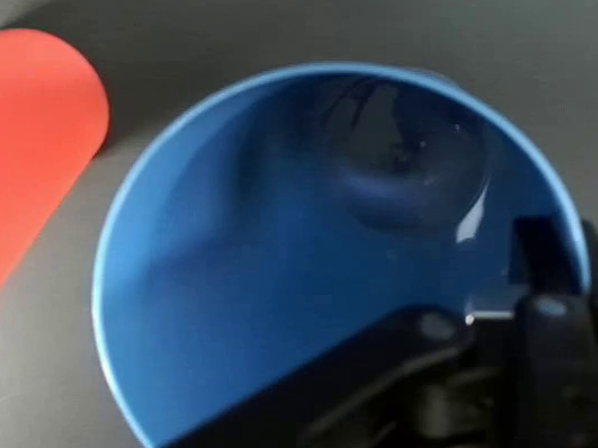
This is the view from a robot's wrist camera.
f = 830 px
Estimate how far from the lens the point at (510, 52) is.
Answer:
~303 mm.
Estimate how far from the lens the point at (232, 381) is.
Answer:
~194 mm.
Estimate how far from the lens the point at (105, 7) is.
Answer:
~320 mm.
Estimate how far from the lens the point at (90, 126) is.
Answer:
~316 mm.
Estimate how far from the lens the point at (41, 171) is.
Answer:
~266 mm.
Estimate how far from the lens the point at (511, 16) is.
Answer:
~297 mm.
